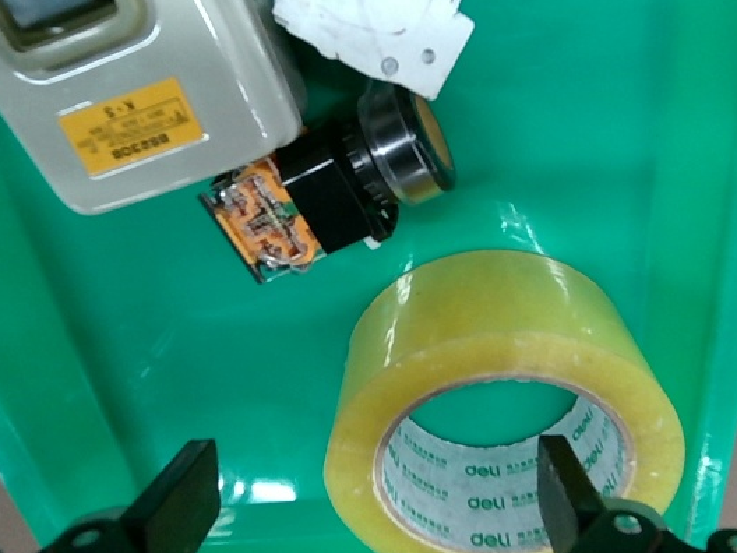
Operator: One statement says the yellow translucent tape at [503, 321] is right of the image centre; another says it is left. Which should be rejected, the first or the second?
Robot: The second
Operator: If the yellow translucent tape at [503, 321] slides left in the image, does the sideways gap between it and the black push-button at [349, 182] get smaller?
Robot: Yes
